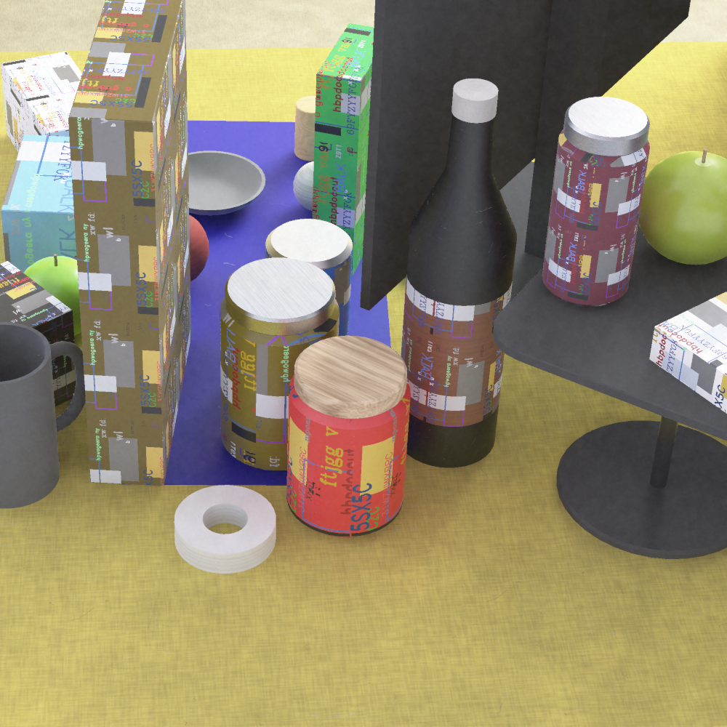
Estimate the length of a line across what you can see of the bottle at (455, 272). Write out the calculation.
Physical span: about 7.4 cm
Edges: (406, 269), (511, 276)
Span in the image = sqrt((511 - 406)^2 + (276 - 269)^2) = 105 px
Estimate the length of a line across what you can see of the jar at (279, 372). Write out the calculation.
Physical span: about 15.7 cm
Edges: (279, 257), (279, 470)
Span in the image = 470 - 257 = 213 px
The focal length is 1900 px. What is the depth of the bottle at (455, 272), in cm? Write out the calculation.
Distance from the camera = focal length * physical span / span in the image = 1900 * 7.4 / 105 = 133.9 cm
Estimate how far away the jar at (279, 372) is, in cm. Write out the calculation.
Distance from the camera = focal length * physical span / span in the image = 1900 * 15.7 / 213 = 140.0 cm
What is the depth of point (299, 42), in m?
3.70
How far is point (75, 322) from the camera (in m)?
1.50
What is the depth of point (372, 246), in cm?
137.1
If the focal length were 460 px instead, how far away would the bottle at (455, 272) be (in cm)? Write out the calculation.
Distance from the camera = focal length * physical span / span in the image = 460 * 7.4 / 105 = 32.4 cm
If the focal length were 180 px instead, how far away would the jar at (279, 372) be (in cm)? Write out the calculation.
Distance from the camera = focal length * physical span / span in the image = 180 * 15.7 / 213 = 13.3 cm
